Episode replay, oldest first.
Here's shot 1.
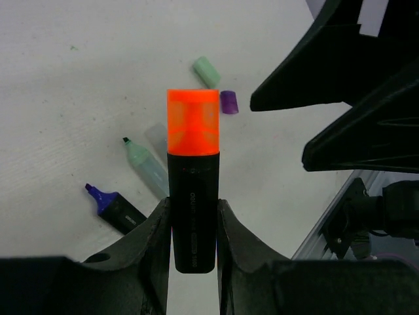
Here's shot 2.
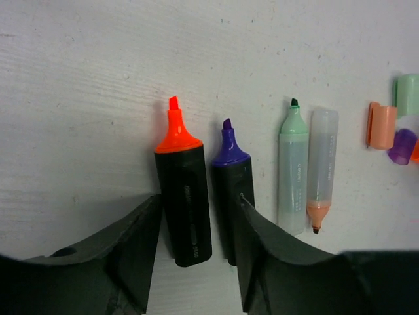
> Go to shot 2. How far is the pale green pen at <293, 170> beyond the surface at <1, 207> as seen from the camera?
About 2.7 inches.
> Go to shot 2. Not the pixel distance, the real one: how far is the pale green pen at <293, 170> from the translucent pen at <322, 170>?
About 1.3 inches.
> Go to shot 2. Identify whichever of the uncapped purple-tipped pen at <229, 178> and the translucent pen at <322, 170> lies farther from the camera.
The translucent pen.
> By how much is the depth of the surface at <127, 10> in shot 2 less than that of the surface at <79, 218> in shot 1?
4.0 inches.
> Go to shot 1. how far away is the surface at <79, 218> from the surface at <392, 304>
About 9.9 inches.
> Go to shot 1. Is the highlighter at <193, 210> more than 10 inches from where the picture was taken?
No.
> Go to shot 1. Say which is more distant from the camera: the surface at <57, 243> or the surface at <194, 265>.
The surface at <57, 243>.
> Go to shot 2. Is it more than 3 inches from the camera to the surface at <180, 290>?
Yes.
